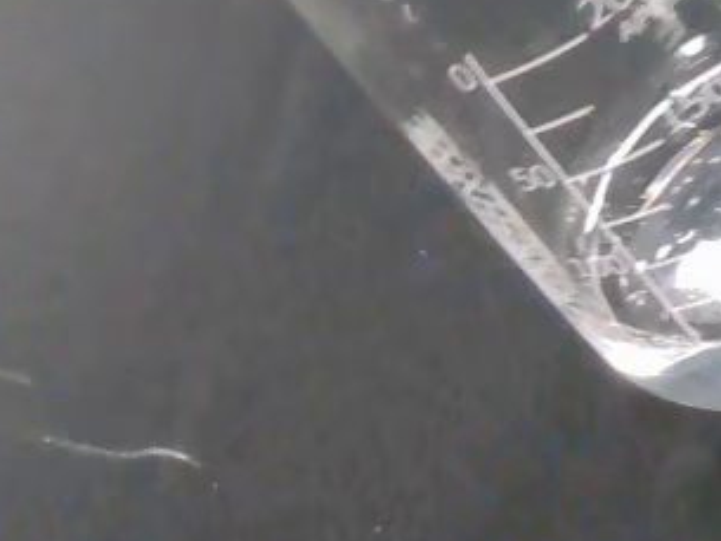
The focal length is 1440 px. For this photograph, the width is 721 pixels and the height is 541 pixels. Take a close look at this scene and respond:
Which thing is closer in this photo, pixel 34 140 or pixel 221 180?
pixel 221 180

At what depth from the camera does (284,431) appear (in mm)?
271

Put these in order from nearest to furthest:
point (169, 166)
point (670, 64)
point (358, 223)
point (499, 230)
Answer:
1. point (670, 64)
2. point (499, 230)
3. point (358, 223)
4. point (169, 166)

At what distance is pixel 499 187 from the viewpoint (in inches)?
7.40

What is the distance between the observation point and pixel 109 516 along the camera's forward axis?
29.1 centimetres

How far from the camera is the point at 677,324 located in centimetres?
19.6

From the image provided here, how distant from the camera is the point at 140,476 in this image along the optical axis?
0.292 m

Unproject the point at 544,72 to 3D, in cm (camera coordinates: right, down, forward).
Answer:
(2.1, -2.3, 17.0)

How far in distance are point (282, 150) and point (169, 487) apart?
0.302 feet

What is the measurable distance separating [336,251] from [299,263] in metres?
0.011

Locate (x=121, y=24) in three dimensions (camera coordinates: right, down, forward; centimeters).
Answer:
(-7.3, -7.5, 44.7)

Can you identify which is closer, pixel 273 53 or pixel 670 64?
pixel 670 64

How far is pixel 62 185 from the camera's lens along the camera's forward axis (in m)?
0.404

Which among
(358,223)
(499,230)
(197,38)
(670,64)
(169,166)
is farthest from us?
(197,38)

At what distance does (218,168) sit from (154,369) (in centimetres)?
6.1

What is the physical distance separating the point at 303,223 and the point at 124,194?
0.081 metres

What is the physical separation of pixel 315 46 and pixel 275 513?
142 millimetres

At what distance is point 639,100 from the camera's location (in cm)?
17.2

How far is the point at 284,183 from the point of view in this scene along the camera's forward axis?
328 mm

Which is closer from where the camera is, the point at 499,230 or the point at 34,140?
the point at 499,230

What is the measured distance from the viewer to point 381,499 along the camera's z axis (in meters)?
0.243

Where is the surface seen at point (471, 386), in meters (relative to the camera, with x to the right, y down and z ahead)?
(0.019, 0.020, 0.247)

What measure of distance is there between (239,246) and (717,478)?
0.147m
